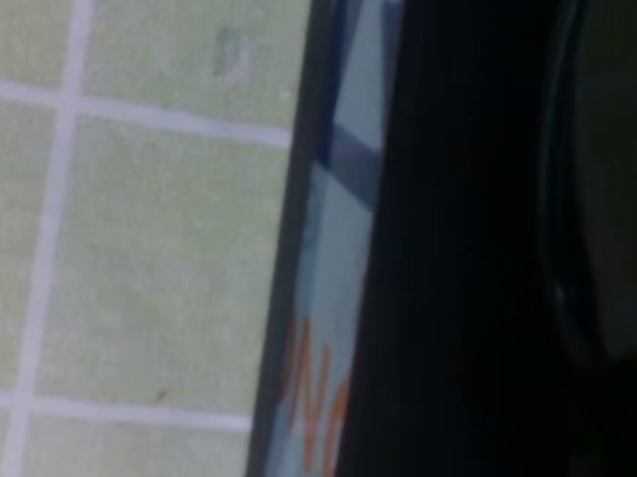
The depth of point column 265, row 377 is 183 millimetres.
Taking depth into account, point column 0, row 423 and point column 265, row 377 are 44 millimetres apart.
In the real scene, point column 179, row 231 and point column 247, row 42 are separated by 32 millimetres, point to point.
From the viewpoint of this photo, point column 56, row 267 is 171 millimetres away.
